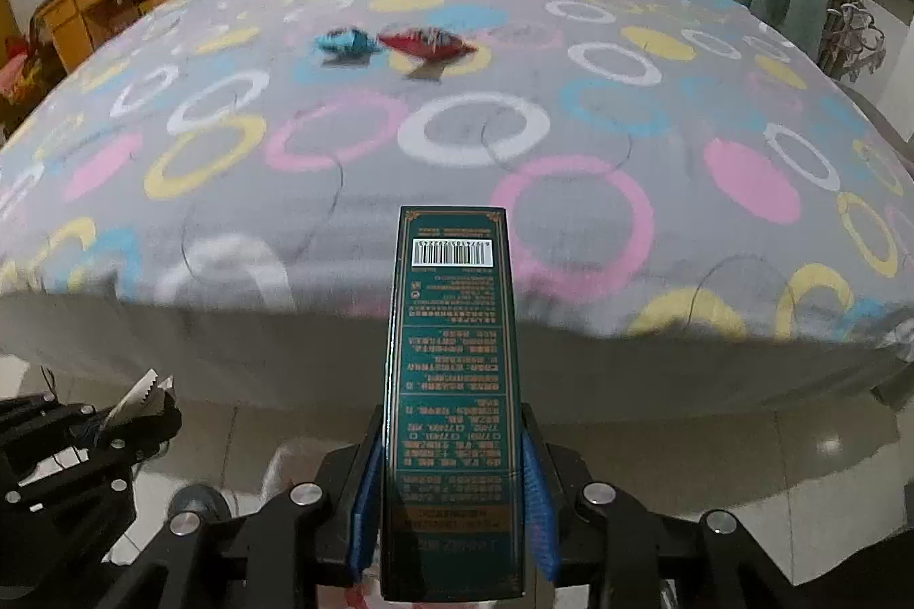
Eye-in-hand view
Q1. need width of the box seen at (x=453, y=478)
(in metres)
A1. The span of the box seen at (x=453, y=478) from edge to edge is 0.034 m.

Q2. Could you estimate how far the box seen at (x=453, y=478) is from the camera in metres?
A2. By my estimate, the box seen at (x=453, y=478) is 0.093 m from the camera.

